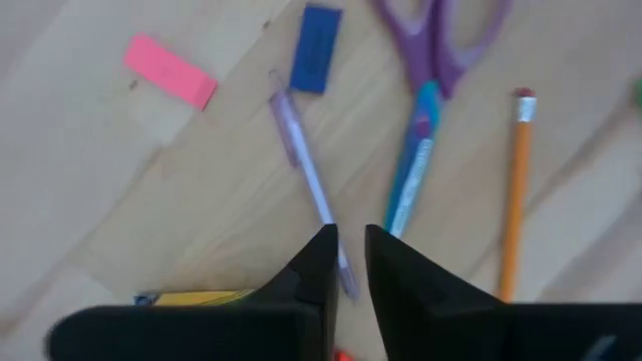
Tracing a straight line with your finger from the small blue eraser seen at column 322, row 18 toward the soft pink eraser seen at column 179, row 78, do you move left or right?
left
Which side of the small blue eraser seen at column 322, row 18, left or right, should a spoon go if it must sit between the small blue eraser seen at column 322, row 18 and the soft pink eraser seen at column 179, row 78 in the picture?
left
